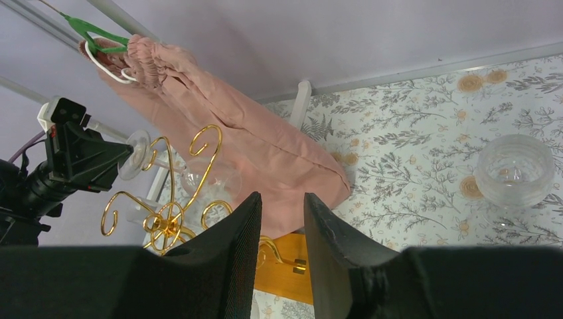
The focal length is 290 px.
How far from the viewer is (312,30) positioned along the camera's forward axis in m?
0.577

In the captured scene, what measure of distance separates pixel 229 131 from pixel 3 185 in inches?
12.10

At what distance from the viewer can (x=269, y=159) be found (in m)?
0.456

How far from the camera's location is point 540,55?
478 mm

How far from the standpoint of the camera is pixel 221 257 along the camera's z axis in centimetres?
6.6

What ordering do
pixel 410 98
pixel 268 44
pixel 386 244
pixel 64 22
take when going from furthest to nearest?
pixel 64 22, pixel 268 44, pixel 410 98, pixel 386 244

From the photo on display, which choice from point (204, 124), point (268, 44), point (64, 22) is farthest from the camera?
point (64, 22)

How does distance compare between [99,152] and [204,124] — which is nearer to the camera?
[99,152]

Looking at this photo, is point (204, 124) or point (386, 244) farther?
point (386, 244)

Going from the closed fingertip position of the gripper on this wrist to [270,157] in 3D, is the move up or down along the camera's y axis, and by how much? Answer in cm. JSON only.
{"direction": "up", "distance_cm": 2.6}

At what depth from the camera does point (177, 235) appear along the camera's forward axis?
1.043 feet

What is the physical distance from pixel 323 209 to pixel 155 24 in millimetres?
714

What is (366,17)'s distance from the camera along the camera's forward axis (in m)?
0.520

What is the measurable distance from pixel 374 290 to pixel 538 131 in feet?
1.796

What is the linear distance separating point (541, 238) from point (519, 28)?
34.0cm

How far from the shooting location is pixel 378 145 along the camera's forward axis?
57.7cm

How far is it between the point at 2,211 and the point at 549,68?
0.846m

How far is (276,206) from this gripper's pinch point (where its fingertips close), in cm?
46.2

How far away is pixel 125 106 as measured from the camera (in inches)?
34.54

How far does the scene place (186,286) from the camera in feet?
0.152

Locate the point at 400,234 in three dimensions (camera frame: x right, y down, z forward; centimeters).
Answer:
(19.8, 12.1, 48.6)

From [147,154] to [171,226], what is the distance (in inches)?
4.15

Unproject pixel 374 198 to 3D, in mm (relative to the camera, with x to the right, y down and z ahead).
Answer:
(168, 67, 537)

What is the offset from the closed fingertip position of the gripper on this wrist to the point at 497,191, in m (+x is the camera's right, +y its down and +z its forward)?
(0.229, 0.013, 0.155)

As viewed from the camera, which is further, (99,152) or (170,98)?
(170,98)

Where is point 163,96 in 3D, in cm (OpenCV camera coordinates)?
(-20.5, -11.3, 48.7)

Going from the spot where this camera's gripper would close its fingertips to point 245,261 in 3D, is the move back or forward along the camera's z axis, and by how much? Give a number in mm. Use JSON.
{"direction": "back", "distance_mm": 62}
